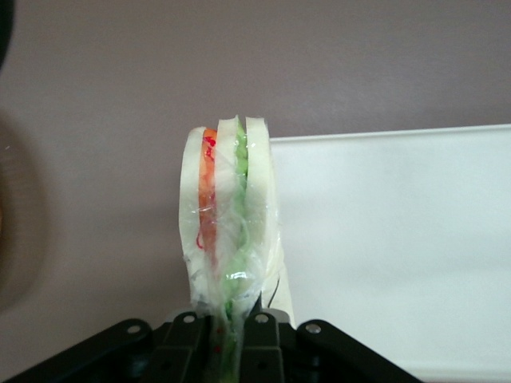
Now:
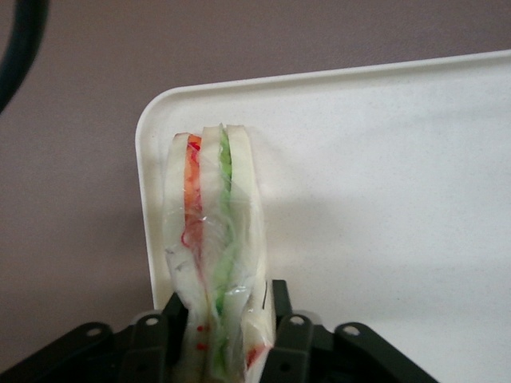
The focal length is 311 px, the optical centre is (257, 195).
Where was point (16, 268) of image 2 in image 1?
[118, 249]
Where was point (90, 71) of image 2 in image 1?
[175, 125]
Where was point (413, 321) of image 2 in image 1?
[371, 281]
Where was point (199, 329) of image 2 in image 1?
moved
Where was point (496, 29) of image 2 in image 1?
[418, 115]
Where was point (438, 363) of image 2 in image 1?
[385, 306]
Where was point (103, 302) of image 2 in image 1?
[177, 271]
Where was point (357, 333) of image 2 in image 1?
on the gripper
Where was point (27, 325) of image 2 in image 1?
[124, 286]
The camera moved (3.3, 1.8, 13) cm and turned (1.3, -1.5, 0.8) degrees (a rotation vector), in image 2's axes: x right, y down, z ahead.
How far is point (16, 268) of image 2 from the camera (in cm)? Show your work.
Same point in image 1: (118, 249)
Lens distortion: small
Without the rotation = (118, 249) rotated by (-1.3, 1.5, -0.8) degrees = (128, 258)
Disparity in x = 128 − 16 = 112 px
Pixels from centre = 128 − 257 = -129 px
Depth = (focal length × move right − pixels from centre × move ahead) ÷ disparity = (311 × 3.3 − (-129) × 13) ÷ 112 = (1026.3 − (-1677)) ÷ 112 = 2703.3 ÷ 112 = 24.1 cm
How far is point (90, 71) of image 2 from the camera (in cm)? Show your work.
Same point in image 1: (175, 125)
Lens distortion: small
Without the rotation = (175, 125) rotated by (-1.3, 1.5, -0.8) degrees = (183, 134)
Disparity in x = 183 − 90 = 93 px
Pixels from centre = 183 − 257 = -74 px
Depth = (focal length × move right − pixels from centre × move ahead) ÷ disparity = (311 × 3.3 − (-74) × 13) ÷ 93 = (1026.3 − (-962)) ÷ 93 = 1988.3 ÷ 93 = 21.4 cm
